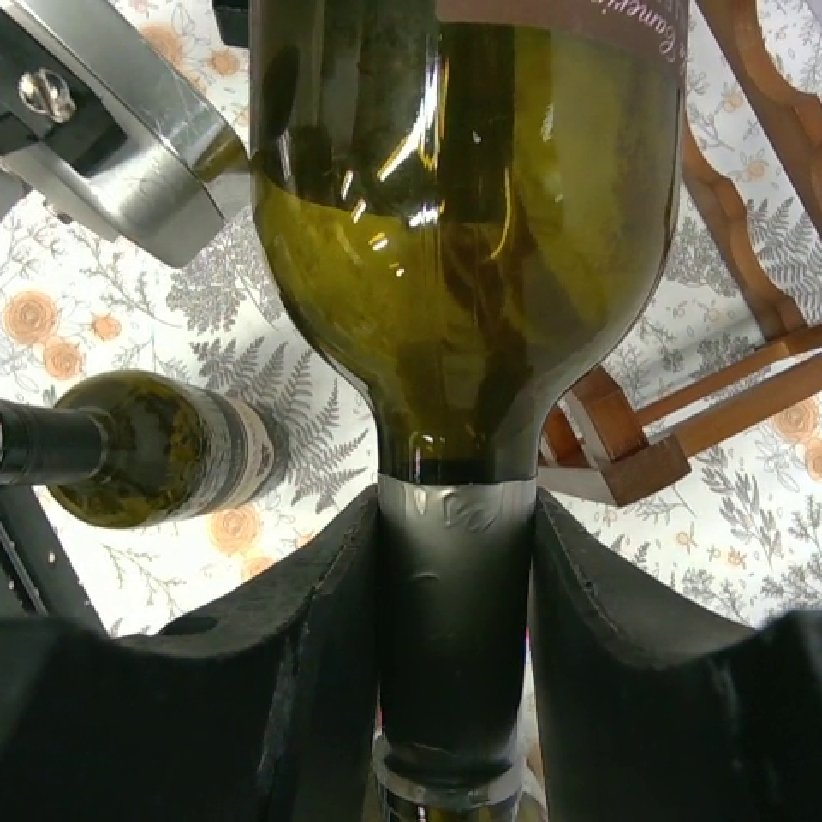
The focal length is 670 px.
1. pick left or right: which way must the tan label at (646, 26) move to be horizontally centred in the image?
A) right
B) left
B)
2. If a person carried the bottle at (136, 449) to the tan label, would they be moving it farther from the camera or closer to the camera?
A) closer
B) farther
A)
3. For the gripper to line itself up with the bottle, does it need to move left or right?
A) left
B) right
A)
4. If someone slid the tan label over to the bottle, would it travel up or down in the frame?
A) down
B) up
A)
